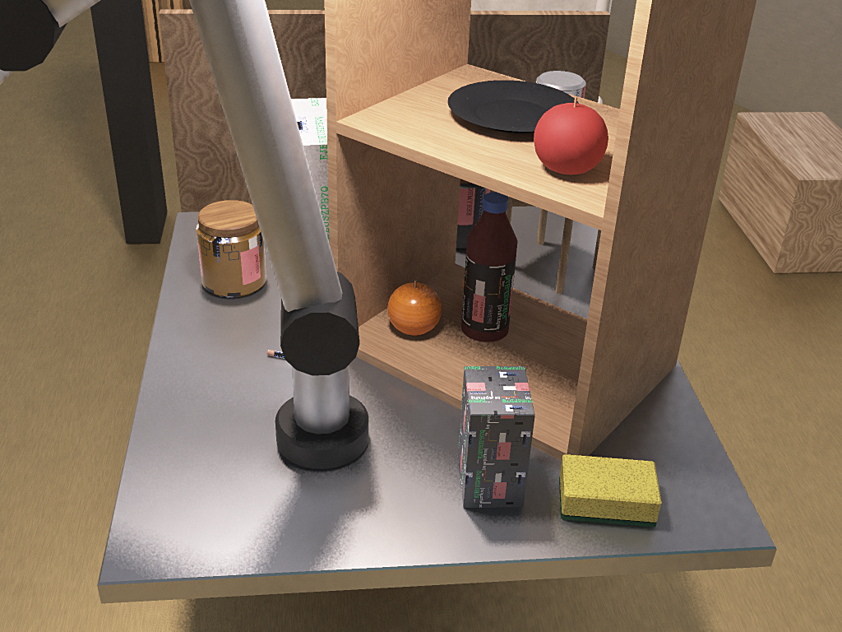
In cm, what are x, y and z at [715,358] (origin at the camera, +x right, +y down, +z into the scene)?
(68.6, 9.9, 231.5)

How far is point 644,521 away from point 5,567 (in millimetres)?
1204

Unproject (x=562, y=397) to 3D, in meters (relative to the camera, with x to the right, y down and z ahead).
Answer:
(0.168, 0.097, 1.186)

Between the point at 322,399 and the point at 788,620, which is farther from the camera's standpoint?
the point at 788,620

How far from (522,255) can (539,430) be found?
416 millimetres

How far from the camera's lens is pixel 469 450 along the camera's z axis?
39.42 inches

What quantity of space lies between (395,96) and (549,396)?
398 mm

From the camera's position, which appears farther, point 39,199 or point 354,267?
point 39,199

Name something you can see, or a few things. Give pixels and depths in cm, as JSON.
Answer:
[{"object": "bottle", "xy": [489, 272], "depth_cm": 121.6}, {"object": "plate", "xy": [506, 104], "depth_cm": 115.1}]

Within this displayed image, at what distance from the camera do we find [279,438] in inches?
43.04

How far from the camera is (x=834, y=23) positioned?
10.567 feet

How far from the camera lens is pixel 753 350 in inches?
92.31

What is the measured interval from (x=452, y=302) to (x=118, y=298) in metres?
1.343

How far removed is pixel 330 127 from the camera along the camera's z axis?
111.1cm

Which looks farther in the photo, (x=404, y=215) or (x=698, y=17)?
(x=404, y=215)

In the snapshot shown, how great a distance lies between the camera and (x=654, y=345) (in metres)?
1.164

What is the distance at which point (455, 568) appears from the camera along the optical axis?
3.229 feet

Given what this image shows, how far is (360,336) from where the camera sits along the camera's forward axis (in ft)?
4.185
